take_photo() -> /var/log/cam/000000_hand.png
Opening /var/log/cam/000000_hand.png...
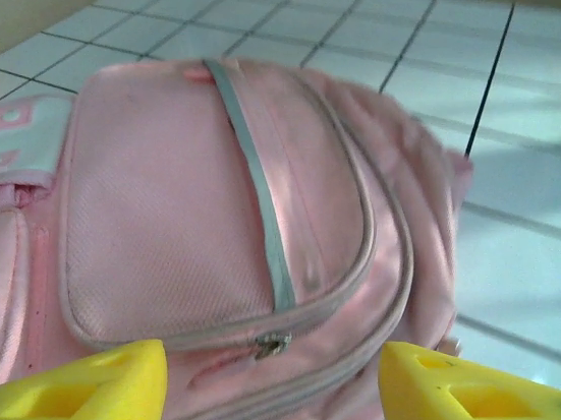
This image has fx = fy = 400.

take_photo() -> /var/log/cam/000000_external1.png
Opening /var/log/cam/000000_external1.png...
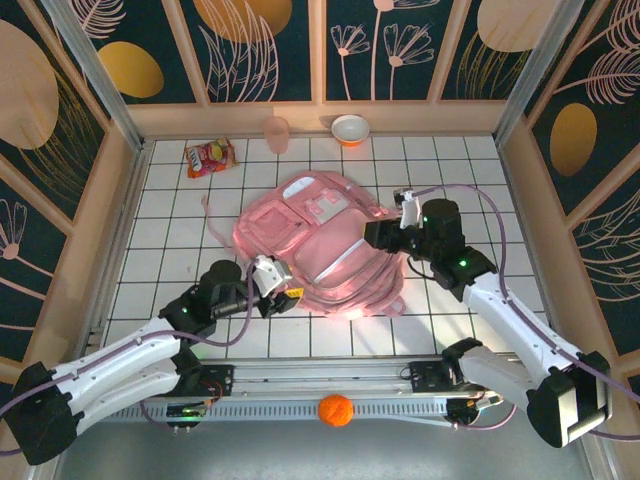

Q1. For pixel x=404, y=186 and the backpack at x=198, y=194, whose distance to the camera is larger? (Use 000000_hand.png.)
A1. Pixel x=404, y=186.

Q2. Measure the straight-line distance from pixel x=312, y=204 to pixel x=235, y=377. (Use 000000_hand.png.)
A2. 86 mm.

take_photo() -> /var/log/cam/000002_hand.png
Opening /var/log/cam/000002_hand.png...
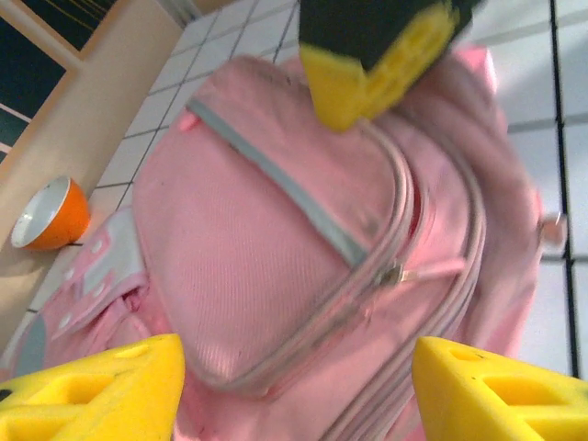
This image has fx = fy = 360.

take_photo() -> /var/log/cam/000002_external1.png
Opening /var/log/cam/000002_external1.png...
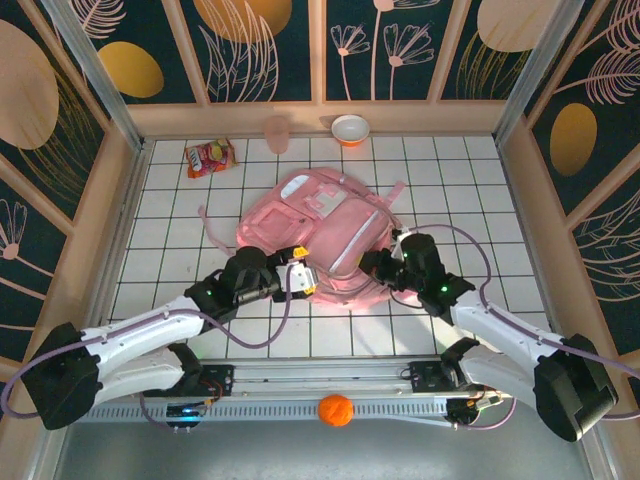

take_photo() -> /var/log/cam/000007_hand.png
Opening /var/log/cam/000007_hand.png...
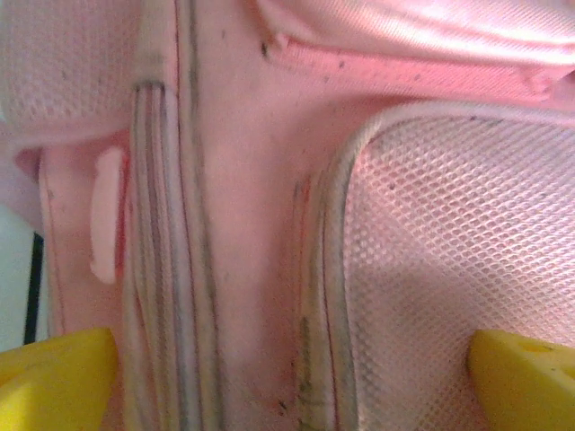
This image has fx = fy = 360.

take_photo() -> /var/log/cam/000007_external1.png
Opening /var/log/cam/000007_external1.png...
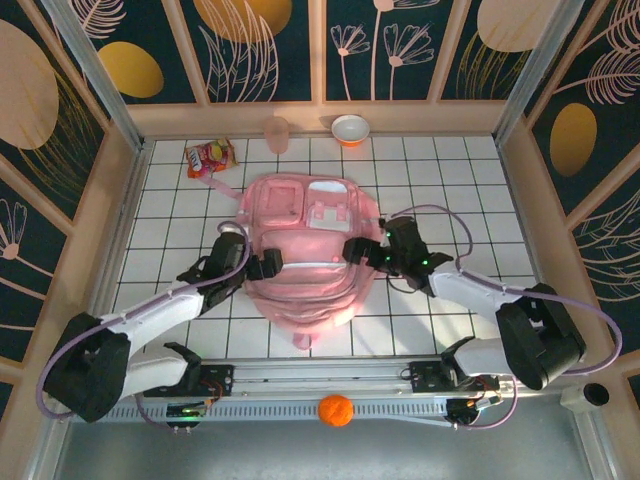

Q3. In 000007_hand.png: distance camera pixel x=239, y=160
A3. 96 mm.

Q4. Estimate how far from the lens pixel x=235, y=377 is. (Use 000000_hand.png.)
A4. 168 mm.

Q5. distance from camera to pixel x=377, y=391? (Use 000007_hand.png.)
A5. 84 mm.

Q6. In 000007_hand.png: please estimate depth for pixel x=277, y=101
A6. 101 mm.

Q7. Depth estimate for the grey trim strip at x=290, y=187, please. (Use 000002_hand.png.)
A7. 174 mm.

